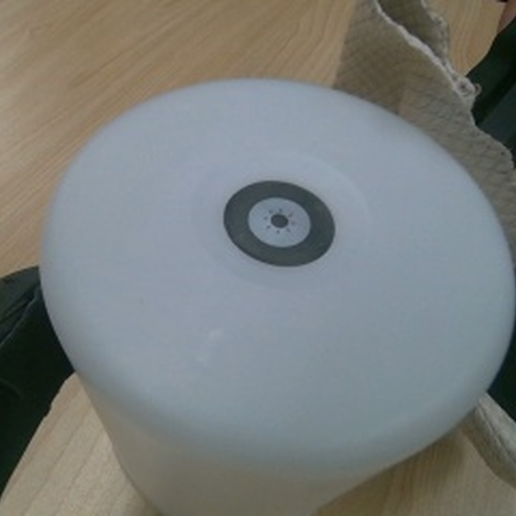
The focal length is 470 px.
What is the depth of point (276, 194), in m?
0.07
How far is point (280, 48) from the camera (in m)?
0.32
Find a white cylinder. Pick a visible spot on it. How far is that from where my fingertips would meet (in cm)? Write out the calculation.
Where the fingertips would meet: at (255, 289), depth ≈ 11.4 cm
White cylinder: at (276, 265), depth ≈ 6.6 cm
Forward = object depth − fingertip depth = 6.6 − 11.4 = -4.8 cm
Right of the fingertips ≈ -0.1 cm
Down from the fingertips ≈ -0.6 cm
Distance = √(forward² + right² + down²) = √((-4.8)² + (-0.1)² + (-0.6)²) = 4.8 cm
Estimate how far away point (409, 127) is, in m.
0.09
